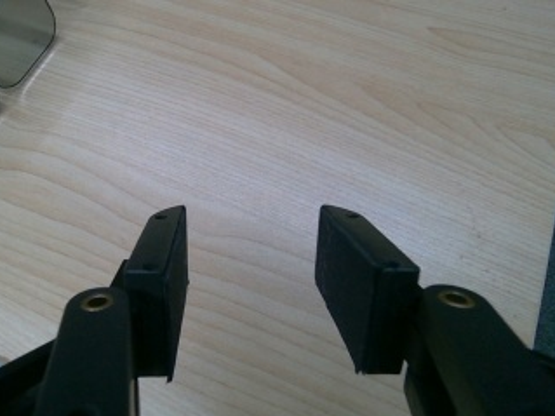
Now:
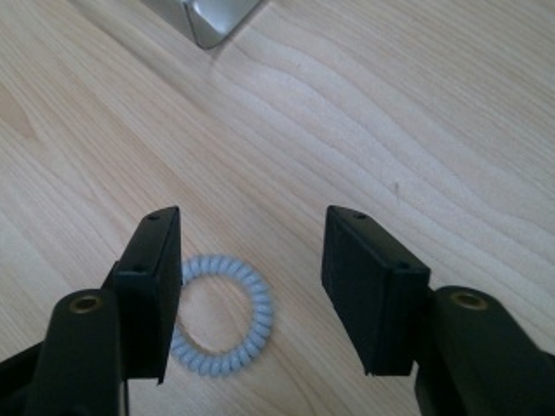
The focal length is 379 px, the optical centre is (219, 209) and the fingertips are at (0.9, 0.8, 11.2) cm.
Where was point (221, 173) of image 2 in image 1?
out of view
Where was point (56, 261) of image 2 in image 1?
out of view
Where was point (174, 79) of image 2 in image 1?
out of view
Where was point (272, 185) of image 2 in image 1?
[13, 272]
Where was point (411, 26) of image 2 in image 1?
[117, 108]
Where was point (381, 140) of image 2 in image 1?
[105, 204]
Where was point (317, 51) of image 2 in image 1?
[43, 146]
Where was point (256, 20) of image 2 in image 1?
out of view
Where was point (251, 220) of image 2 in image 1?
out of view
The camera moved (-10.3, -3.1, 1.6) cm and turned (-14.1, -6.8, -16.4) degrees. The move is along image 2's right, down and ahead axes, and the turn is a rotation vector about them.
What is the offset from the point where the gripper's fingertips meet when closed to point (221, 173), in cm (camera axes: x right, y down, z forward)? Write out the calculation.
In image 1: out of view, so can't triangulate
Estimated depth ≈ 18.4 cm
Right of the camera = (x − centre x) × depth ÷ focal length = (221 − 219) × 18.4 ÷ 379 = 0.1 cm
Down from the camera = (y − centre y) × depth ÷ focal length = (173 − 209) × 18.4 ÷ 379 = -1.7 cm
Offset = (right, down, depth) − fingertips = (0.1, -1.7, 18.4) − (0.9, 0.8, 11.2) = (-0.8, -2.5, 7.2) cm
Between the fingers? no
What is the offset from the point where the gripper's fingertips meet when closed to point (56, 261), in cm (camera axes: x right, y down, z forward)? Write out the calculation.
In image 1: out of view, so can't triangulate
Estimated depth ≈ 18.6 cm
Right of the camera = (x − centre x) × depth ÷ focal length = (56 − 219) × 18.6 ÷ 379 = -8.0 cm
Down from the camera = (y − centre y) × depth ÷ focal length = (261 − 209) × 18.6 ÷ 379 = 2.6 cm
Offset = (right, down, depth) − fingertips = (-8.0, 2.6, 18.6) − (0.9, 0.8, 11.2) = (-8.9, 1.8, 7.4) cm
Between the fingers? no
